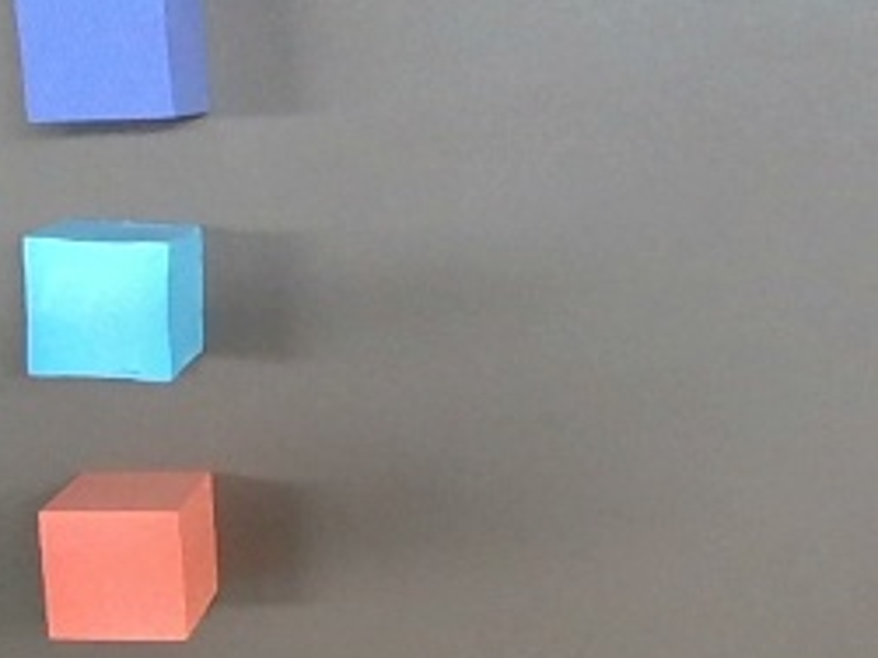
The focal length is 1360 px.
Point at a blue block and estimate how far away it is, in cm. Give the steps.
Location: (110, 302)
Endpoints: (113, 225), (113, 379)
Apparent span = 379 - 225 = 154 px
Real span ≈ 6.4 cm
Distance = focal length × real span / apparent span = 1360 × 6.4 / 154 = 56.5 cm
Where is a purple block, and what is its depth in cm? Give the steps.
Location: (103, 43)
Endpoints: (17, 47), (203, 40)
Apparent span = √((203 - 17)² + (47 - 40)²) = 186 px
Real span ≈ 7.4 cm
Distance = focal length × real span / apparent span = 1360 × 7.4 / 186 = 54.1 cm
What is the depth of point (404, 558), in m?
0.658
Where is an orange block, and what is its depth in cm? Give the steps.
Location: (124, 558)
Endpoints: (40, 556), (218, 556)
Apparent span = 218 - 40 = 178 px
Real span ≈ 7.9 cm
Distance = focal length × real span / apparent span = 1360 × 7.9 / 178 = 60.4 cm
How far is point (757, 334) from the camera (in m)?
0.631
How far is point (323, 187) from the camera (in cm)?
61.4
